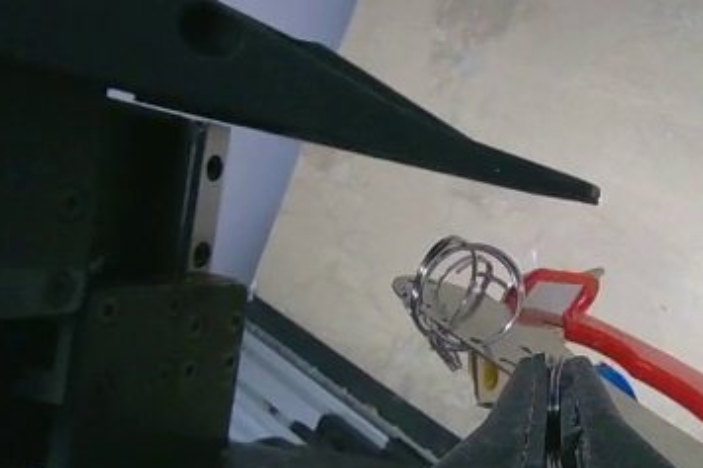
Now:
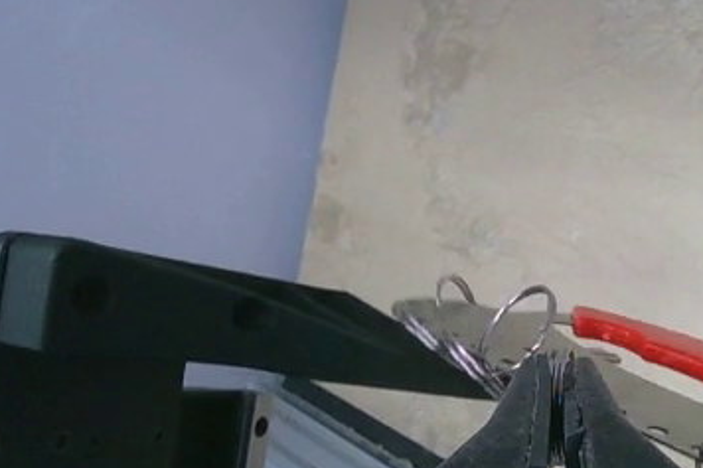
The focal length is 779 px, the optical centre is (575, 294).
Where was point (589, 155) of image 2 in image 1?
[629, 122]
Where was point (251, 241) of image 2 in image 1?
[240, 155]
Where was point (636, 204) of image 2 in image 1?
[673, 178]
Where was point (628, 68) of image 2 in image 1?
[686, 42]
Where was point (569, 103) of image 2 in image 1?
[616, 67]
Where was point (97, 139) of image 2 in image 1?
hidden
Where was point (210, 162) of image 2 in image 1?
hidden
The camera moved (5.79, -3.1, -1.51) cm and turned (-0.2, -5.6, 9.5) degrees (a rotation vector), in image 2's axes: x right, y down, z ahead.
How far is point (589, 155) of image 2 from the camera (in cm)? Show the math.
In image 1: (629, 122)
Lens distortion: small
Without the rotation = (629, 122) rotated by (0.2, 5.6, -9.5) degrees = (676, 104)
Shift in x = 676 − 589 = 87 px
Pixels from centre = 676 − 575 = 101 px
Depth = (focal length × move right − pixels from centre × move ahead) / shift = (779 × 5.79 − 101 × (-1.51)) / 87 = (4510.41 − (-152.51)) / 87 = 4662.92 / 87 = 53.6 cm
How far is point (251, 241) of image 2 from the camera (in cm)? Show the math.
In image 1: (240, 155)
Lens distortion: small
Without the rotation = (240, 155) rotated by (0.2, 5.6, -9.5) degrees = (309, 206)
Shift in x = 309 − 251 = 58 px
Pixels from centre = 309 − 575 = -266 px
Depth = (focal length × move right − pixels from centre × move ahead) / shift = (779 × 5.79 − (-266) × (-1.51)) / 58 = (4510.41 − 401.66) / 58 = 4108.75 / 58 = 70.8 cm
